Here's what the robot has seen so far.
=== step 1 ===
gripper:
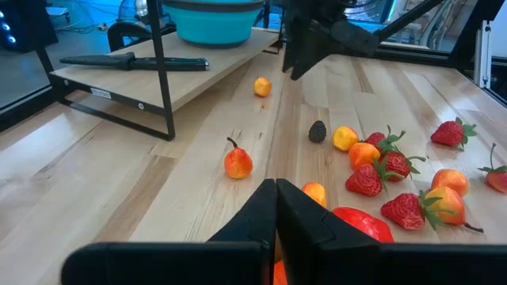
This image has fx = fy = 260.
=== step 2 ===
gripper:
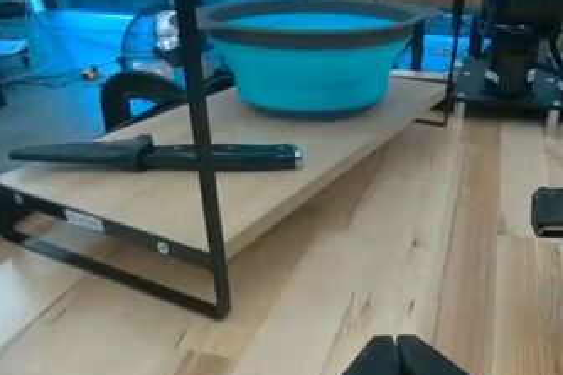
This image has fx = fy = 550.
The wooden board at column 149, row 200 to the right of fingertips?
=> No
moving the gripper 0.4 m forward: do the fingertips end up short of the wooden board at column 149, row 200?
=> No
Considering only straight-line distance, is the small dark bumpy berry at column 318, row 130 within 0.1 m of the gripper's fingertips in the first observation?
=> No
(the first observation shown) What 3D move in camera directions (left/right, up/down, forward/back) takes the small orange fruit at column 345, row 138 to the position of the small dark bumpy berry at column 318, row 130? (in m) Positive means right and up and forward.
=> (-0.030, 0.011, 0.016)
